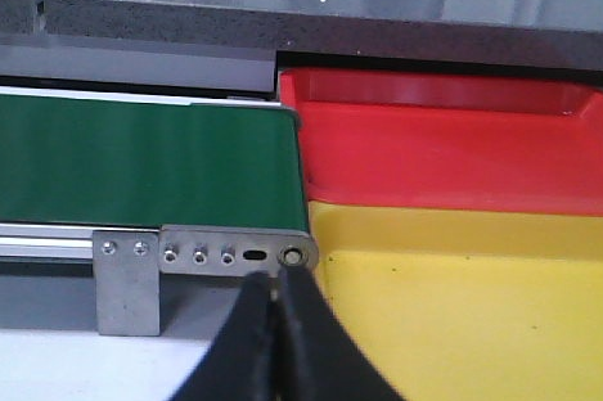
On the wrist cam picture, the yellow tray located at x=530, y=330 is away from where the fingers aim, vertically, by sixteen centimetres down.
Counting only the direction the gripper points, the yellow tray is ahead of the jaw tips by twenty-one centimetres.
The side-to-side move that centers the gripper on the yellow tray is fourteen centimetres right.
